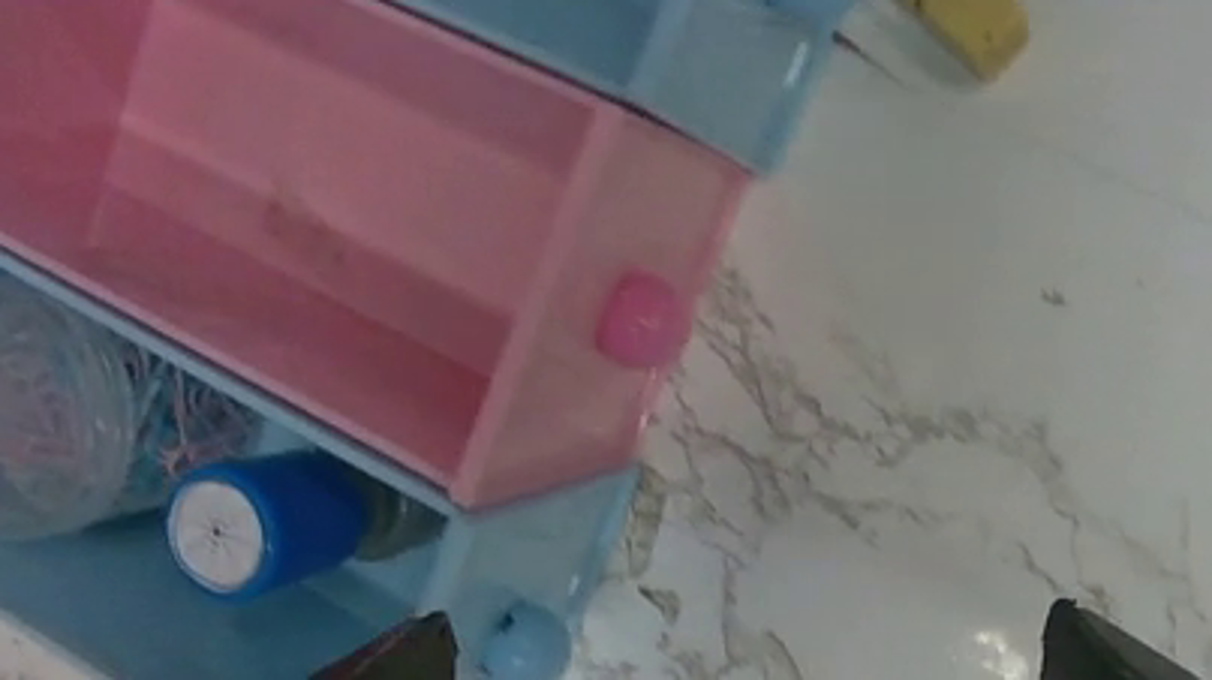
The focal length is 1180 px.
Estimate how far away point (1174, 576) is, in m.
0.25
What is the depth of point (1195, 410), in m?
0.24
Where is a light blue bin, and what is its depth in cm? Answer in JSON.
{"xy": [515, 570], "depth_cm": 23.3}
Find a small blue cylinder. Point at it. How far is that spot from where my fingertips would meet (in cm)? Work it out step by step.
Where the fingertips would meet: pixel (743, 639), depth ≈ 14.9 cm
Small blue cylinder: pixel (263, 525), depth ≈ 23.0 cm
Ahead = object depth - fingertip depth = 23.0 - 14.9 = 8.1 cm
Right of the fingertips ≈ -9.5 cm
Down from the fingertips ≈ -1.2 cm
Straight-line distance = √(ahead² + right² + down²) = √(8.1² + (-9.5)² + (-1.2)²) = 12.5 cm
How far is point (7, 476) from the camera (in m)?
0.27
